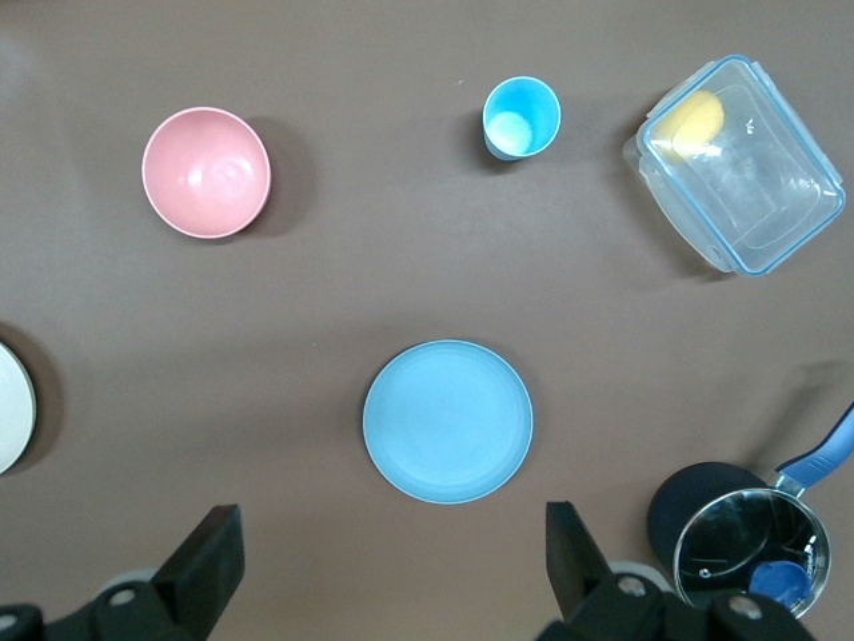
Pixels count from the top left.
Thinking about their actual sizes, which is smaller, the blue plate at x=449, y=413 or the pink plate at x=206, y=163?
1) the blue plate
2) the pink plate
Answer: 2
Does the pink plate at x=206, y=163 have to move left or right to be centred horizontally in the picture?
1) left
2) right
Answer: 2
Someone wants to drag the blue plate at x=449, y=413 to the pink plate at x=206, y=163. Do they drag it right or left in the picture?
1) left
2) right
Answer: 1
